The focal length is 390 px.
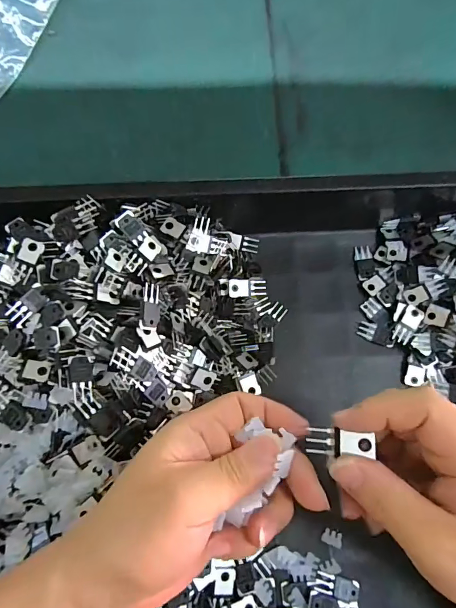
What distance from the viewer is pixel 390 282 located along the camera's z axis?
0.364 metres

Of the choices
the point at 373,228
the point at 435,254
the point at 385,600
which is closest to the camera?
the point at 385,600

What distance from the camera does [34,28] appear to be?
44.8cm

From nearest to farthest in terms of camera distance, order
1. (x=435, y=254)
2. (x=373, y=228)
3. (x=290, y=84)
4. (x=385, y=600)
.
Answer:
(x=385, y=600) < (x=435, y=254) < (x=373, y=228) < (x=290, y=84)

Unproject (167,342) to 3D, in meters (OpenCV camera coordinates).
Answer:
(-0.046, 0.029, 0.303)

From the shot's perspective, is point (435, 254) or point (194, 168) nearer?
point (435, 254)

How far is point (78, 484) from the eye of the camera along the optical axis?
0.262 meters

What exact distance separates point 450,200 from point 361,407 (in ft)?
0.888

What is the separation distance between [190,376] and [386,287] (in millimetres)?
199

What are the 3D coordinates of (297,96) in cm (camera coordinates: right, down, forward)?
(7.7, -23.0, 43.8)

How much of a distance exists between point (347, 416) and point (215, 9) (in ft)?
1.666

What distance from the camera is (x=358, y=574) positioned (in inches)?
12.17

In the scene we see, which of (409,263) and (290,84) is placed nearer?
(409,263)

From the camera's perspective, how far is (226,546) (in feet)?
0.673

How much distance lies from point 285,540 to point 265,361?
144mm

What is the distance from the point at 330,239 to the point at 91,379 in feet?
0.831

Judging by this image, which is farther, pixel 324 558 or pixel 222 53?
pixel 222 53

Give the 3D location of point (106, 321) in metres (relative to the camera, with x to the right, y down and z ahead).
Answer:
(-0.090, 0.013, 0.291)

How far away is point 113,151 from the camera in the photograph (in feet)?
1.370

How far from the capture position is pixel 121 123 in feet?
1.417

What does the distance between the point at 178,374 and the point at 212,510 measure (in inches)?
4.84

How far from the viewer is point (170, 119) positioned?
43.4cm

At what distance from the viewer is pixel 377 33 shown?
48.1 centimetres
